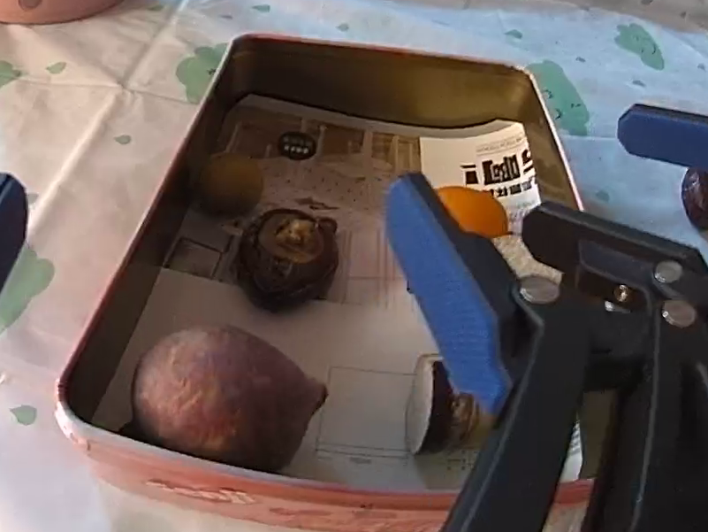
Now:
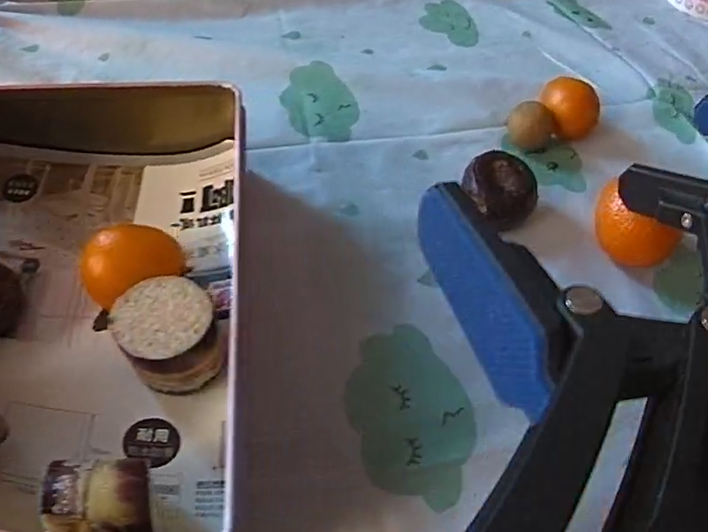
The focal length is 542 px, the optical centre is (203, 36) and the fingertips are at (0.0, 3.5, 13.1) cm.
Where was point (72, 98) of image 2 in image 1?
[367, 61]
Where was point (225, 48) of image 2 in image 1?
[462, 35]
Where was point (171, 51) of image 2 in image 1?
[413, 31]
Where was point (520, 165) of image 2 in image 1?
out of view
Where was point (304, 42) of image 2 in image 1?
[527, 42]
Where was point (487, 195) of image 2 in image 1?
[707, 194]
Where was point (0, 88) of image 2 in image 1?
[293, 40]
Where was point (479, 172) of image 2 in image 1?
[701, 173]
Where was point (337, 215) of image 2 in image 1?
[593, 199]
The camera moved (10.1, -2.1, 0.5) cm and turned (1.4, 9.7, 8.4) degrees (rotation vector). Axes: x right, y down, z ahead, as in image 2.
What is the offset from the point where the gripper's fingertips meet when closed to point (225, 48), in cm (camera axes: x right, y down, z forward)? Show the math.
In image 1: (462, 35)
Lens distortion: too large to triangulate
Depth ≈ 35.8 cm
Right of the camera = (x − centre x) × depth ÷ focal length = (225 − 203) × 35.8 ÷ 542 = 1.5 cm
Down from the camera = (y − centre y) × depth ÷ focal length = (48 − 36) × 35.8 ÷ 542 = 0.8 cm
Offset = (right, down, depth) − fingertips = (1.5, 0.8, 35.8) − (0.0, 3.5, 13.1) = (1.5, -2.7, 22.7) cm
Between the fingers? no
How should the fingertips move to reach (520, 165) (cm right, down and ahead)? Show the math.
In image 1: out of view, so can't triangulate
Depth ≈ 20.6 cm
Right of the camera ≈ 14.0 cm
Down from the camera ≈ 5.7 cm
Offset = (right, down, depth) − fingertips = (14.0, 5.7, 20.6) − (0.0, 3.5, 13.1) = (14.0, 2.2, 7.5) cm
Between the fingers? no
